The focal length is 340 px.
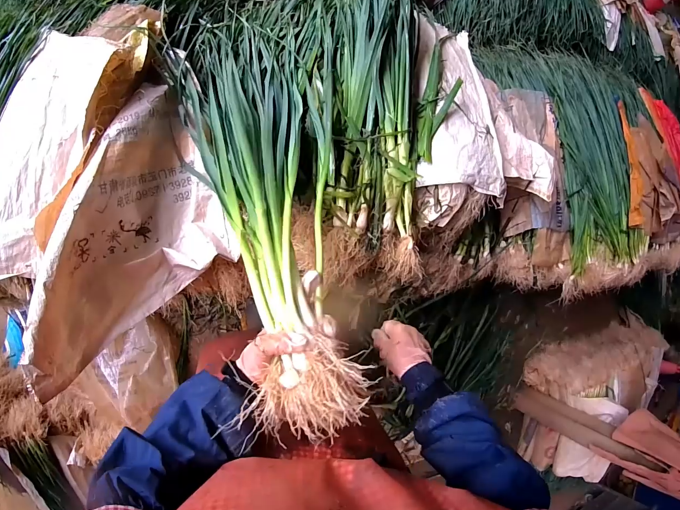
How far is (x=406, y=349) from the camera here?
0.465 metres

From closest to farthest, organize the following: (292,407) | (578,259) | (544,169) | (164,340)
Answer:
(292,407) → (544,169) → (578,259) → (164,340)

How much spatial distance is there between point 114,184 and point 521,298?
5.355 ft

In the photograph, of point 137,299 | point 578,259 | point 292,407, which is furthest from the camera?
point 578,259

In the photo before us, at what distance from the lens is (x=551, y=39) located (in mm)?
1071

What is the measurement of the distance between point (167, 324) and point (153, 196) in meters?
0.714

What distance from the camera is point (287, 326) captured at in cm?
35.8

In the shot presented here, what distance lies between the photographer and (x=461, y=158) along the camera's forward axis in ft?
1.902

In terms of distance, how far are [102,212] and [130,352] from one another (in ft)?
2.582

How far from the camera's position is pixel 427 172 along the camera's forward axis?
57.8 centimetres

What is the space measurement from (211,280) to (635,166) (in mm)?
1240

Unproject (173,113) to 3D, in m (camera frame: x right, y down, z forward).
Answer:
(-0.336, -0.270, 0.559)

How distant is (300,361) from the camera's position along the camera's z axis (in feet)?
1.129

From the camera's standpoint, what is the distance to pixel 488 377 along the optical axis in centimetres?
140.4

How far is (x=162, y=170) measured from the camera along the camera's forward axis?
558 millimetres

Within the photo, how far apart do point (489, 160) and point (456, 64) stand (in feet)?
0.894

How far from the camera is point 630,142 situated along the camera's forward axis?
2.457ft

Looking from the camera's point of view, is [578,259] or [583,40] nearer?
[578,259]

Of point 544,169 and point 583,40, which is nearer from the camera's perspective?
point 544,169

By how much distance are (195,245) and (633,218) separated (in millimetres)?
1175

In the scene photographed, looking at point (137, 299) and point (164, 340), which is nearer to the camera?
point (137, 299)

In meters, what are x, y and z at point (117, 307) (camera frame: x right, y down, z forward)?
(-0.386, 0.098, 0.480)

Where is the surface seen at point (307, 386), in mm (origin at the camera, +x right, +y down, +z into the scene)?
(-35, 137, 329)
